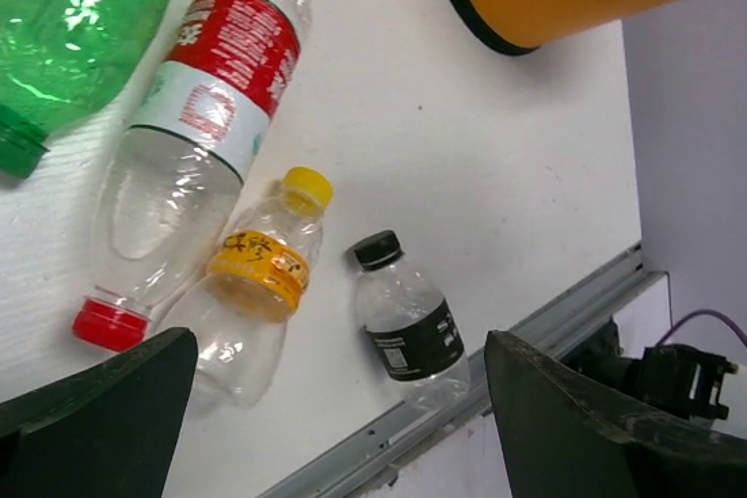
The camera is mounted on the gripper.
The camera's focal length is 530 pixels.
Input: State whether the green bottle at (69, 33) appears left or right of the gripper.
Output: left
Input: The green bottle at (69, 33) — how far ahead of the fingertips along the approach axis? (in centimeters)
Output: 14.6
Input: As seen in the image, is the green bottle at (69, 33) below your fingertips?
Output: no
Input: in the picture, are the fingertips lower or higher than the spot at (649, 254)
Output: lower
